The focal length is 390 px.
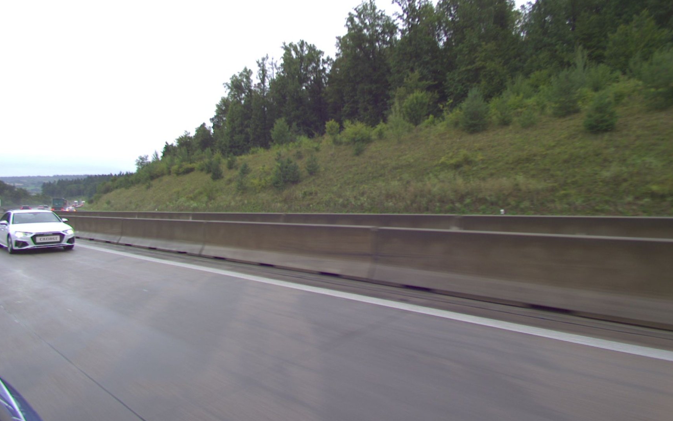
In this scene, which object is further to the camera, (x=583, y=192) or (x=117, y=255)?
(x=583, y=192)

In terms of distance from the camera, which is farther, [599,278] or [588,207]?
[588,207]

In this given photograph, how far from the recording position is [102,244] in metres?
15.9

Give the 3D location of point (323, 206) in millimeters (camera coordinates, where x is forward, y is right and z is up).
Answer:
(39733, -1401, 473)

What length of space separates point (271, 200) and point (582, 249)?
43.1 metres

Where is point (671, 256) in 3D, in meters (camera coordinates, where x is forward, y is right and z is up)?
(4.81, 3.93, -0.52)

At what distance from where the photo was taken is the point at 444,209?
3093cm

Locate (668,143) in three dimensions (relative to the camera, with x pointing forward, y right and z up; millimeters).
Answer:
(26943, 22008, 4350)

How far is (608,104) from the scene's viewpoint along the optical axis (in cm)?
3022

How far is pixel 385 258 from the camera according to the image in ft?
23.9

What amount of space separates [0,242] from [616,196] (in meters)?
31.6

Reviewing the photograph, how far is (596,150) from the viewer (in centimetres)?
2895

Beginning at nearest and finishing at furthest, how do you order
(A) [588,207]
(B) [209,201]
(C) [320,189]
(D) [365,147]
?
1. (A) [588,207]
2. (C) [320,189]
3. (D) [365,147]
4. (B) [209,201]

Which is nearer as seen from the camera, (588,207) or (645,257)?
(645,257)

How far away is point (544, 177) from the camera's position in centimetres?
2890

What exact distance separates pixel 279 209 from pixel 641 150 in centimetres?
3174

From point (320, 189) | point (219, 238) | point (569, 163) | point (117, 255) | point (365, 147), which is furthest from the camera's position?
point (365, 147)

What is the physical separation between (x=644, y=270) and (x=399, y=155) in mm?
37992

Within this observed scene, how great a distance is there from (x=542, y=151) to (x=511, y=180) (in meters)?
4.18

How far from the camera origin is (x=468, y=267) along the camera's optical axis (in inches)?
249

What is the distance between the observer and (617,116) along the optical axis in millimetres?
30403

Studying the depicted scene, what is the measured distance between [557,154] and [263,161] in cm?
4409

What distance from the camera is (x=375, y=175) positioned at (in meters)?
40.4
